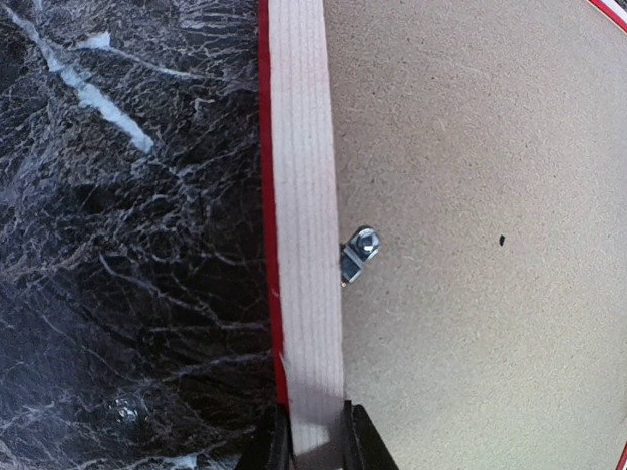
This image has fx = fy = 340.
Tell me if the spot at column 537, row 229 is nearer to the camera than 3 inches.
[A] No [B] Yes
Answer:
[A]
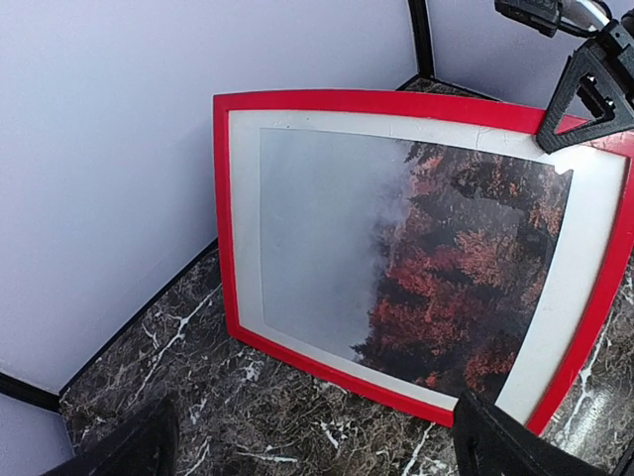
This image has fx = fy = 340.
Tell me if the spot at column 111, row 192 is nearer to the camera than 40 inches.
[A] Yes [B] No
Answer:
[A]
